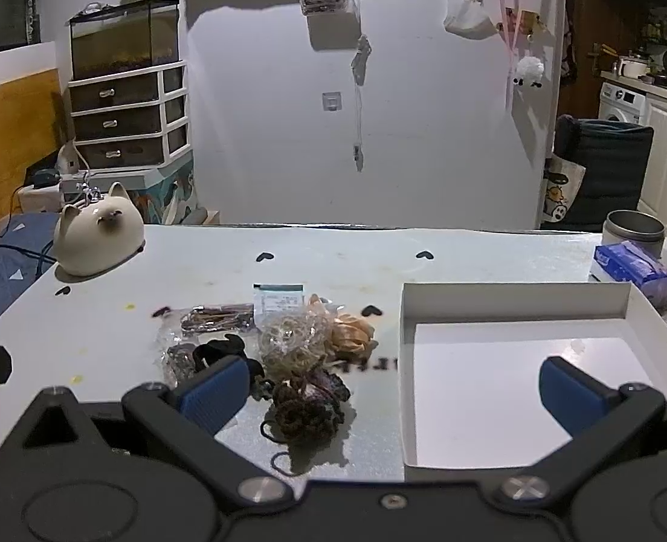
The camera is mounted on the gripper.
Question: Find the distance between pixel column 455, row 338 and pixel column 150, row 155. Report lengths in feet. Tell me briefly.
Answer: Best guess: 3.4 feet.

Question: i need the depth for pixel column 396, row 130
Report lengths in feet. Tell me briefly.
Answer: 4.3 feet or so.

Question: What's the distance from my viewpoint to pixel column 450, row 143 in feet? Answer in a sentence.
Answer: It's roughly 4.2 feet from the lens.

Question: Tell me the distance from the viewpoint to pixel column 593, row 203. Report lengths in feet. Tell me briefly.
Answer: Roughly 4.5 feet.

